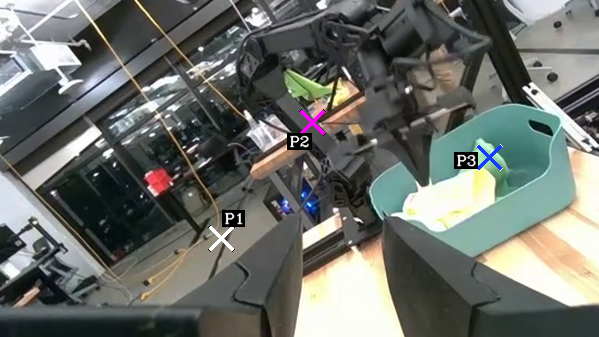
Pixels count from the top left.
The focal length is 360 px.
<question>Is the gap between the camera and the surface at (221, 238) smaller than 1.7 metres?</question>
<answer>No</answer>
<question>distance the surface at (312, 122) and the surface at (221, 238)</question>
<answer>3.75 metres</answer>
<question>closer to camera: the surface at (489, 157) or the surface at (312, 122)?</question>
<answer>The surface at (489, 157)</answer>
